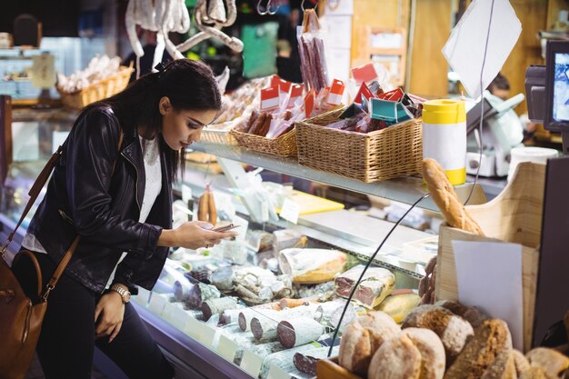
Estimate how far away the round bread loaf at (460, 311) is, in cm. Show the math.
Opposite edges: (438, 301), (478, 326)
True span: about 11.1 cm
Span in pixels = sqrt((478 - 438)^2 + (326 - 301)^2) = 47 px
Focal length: about 690 px
Depth = focal length * true span / span in pixels = 690 * 11.1 / 47 = 163.0 cm
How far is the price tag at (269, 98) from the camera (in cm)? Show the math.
Opposite edges: (269, 87), (269, 110)
True span: about 9.6 cm
Span in pixels = 110 - 87 = 23 px
Depth = focal length * true span / span in pixels = 690 * 9.6 / 23 = 288.0 cm
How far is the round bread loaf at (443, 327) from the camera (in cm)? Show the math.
Opposite edges: (412, 310), (461, 351)
True span: about 14.6 cm
Span in pixels = sqrt((461 - 412)^2 + (351 - 310)^2) = 64 px
Depth = focal length * true span / span in pixels = 690 * 14.6 / 64 = 157.4 cm
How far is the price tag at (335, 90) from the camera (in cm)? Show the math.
Opposite edges: (339, 79), (333, 105)
True span: about 10.1 cm
Span in pixels = sqrt((339 - 333)^2 + (105 - 79)^2) = 27 px
Depth = focal length * true span / span in pixels = 690 * 10.1 / 27 = 258.1 cm
